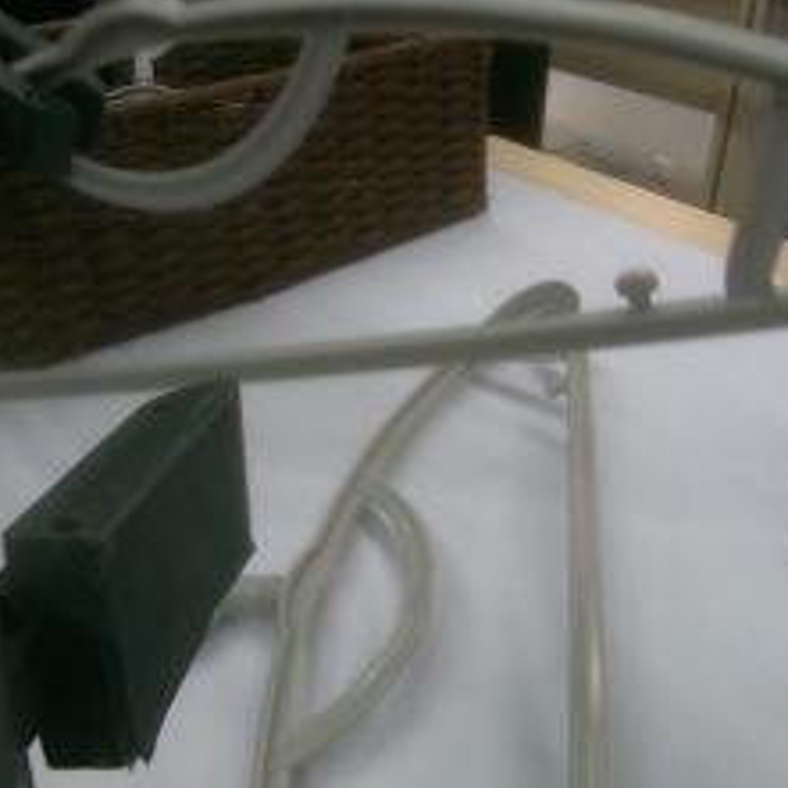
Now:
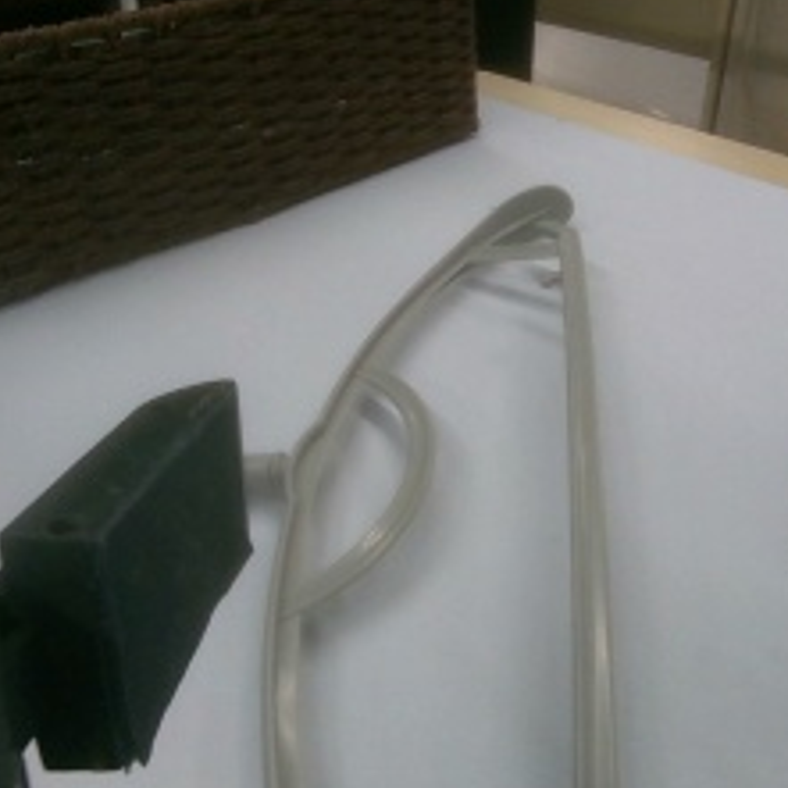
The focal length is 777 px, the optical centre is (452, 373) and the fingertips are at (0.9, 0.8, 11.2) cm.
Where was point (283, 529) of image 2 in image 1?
[275, 664]
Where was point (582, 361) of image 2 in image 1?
[585, 473]
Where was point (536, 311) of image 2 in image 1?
[540, 415]
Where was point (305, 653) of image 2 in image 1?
out of view
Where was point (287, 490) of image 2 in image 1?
[280, 618]
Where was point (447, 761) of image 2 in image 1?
out of view
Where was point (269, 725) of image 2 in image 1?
out of view
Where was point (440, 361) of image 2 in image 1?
[441, 470]
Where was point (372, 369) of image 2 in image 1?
[372, 478]
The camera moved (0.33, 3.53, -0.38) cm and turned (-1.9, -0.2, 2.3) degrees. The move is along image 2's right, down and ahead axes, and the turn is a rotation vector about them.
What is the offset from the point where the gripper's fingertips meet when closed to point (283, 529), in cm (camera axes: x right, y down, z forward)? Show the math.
Match in image 1: (275, 664)
Lens distortion: small
Without the rotation = (275, 664) rotated by (1.9, 0.2, -2.3) degrees = (291, 641)
Shift in y = 641 - 529 = 112 px
Pixels from centre = 641 - 373 = 268 px
Depth = (focal length * move down - pixels from centre * move ahead) / shift = (777 * 3.53 - 268 * (-0.38)) / 112 = (2742.81 - (-101.84)) / 112 = 2844.65 / 112 = 25.4 cm
Right of the camera = (x - centre x) * depth / focal length = (283 - 452) * 25.4 / 777 = -5.5 cm
Down from the camera = (y - centre y) * depth / focal length = (529 - 373) * 25.4 / 777 = 5.1 cm
Offset = (right, down, depth) - fingertips = (-5.5, 5.1, 25.4) - (0.9, 0.8, 11.2) = (-6.4, 4.3, 14.2) cm
Between the fingers? no
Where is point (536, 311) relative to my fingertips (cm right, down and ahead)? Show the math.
Match in image 1: (540, 415)
Lens distortion: small
Without the rotation = (540, 415) rotated by (1.9, 0.2, -2.3) degrees = (544, 386)
Shift in y = 386 - 311 = 75 px
Pixels from centre = 386 - 373 = 13 px
Depth = (focal length * move down - pixels from centre * move ahead) / shift = (777 * 3.53 - 13 * (-0.38)) / 75 = (2742.81 - (-4.94)) / 75 = 2747.75 / 75 = 36.6 cm
Right of the camera = (x - centre x) * depth / focal length = (536 - 452) * 36.6 / 777 = 4.0 cm
Down from the camera = (y - centre y) * depth / focal length = (311 - 373) * 36.6 / 777 = -2.9 cm
Offset = (right, down, depth) - fingertips = (4.0, -2.9, 36.6) - (0.9, 0.8, 11.2) = (3.1, -3.7, 25.4) cm
Between the fingers? no
